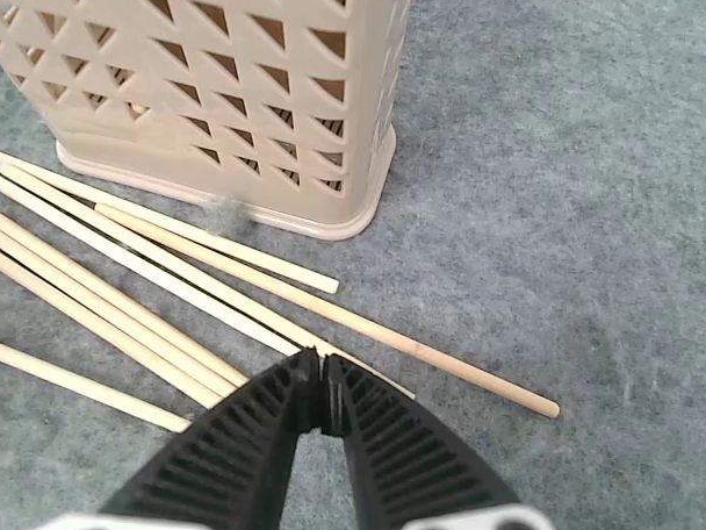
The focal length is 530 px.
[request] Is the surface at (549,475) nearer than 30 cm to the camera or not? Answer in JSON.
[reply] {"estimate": true}
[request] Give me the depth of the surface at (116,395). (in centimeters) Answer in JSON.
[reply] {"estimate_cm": 17.6}
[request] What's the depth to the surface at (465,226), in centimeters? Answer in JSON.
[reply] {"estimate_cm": 21.6}
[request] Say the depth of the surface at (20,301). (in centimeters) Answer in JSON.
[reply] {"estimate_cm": 19.3}
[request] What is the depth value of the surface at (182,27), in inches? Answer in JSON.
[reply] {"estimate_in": 5.4}
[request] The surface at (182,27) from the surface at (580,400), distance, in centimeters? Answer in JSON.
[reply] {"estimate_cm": 17.3}
